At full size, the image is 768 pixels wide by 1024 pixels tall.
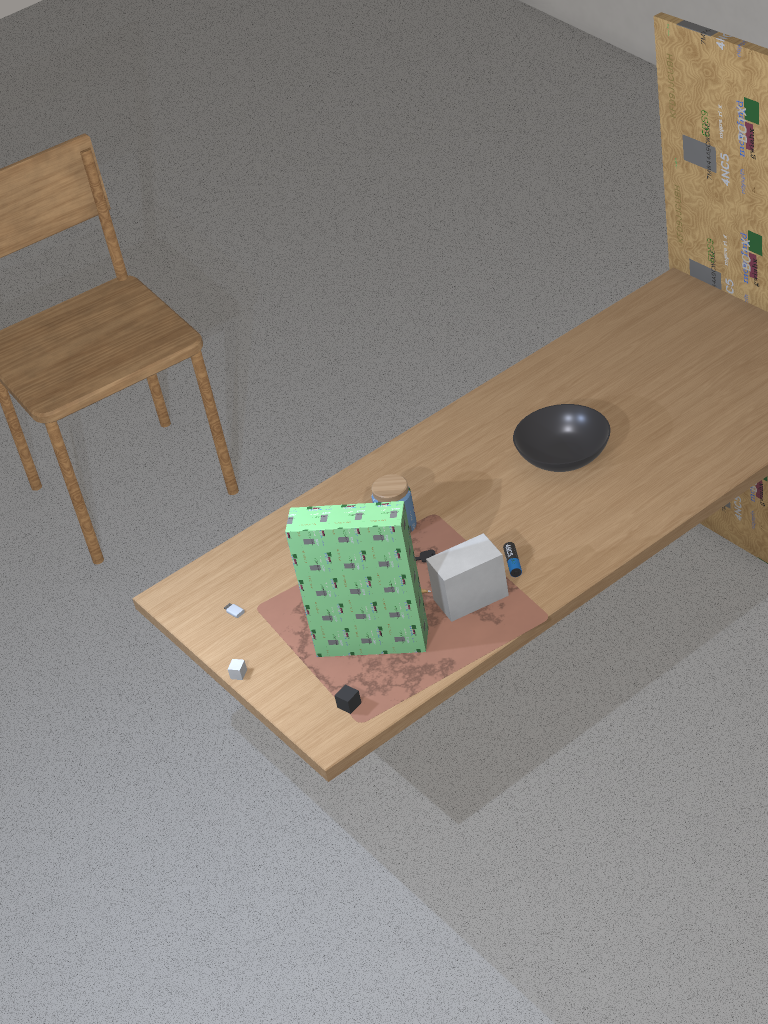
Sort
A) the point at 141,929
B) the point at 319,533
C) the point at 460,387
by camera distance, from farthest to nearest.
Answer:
the point at 460,387, the point at 141,929, the point at 319,533

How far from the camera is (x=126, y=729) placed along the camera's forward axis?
3.869 metres

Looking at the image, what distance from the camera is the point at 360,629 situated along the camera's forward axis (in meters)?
2.909

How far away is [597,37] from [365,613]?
12.147 feet

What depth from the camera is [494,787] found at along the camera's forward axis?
11.749 ft

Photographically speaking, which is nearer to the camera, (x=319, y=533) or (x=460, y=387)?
(x=319, y=533)

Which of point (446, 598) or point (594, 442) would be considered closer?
point (446, 598)

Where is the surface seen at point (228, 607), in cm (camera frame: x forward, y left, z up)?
(308.1, 26.9, -16.5)

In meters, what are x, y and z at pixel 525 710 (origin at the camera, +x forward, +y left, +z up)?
(3.728, -0.296, -0.415)

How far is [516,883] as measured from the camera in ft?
11.124

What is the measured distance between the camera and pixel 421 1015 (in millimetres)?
3200

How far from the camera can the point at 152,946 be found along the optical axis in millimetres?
3411

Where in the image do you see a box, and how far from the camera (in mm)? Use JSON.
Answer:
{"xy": [467, 577], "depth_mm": 2935}

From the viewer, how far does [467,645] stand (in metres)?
2.927

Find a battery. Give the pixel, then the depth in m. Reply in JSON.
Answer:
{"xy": [512, 559], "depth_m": 3.040}

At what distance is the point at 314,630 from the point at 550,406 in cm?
68.8

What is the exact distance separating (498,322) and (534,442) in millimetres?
1599

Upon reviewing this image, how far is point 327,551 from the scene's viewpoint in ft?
9.197

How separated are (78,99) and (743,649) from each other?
3594 millimetres
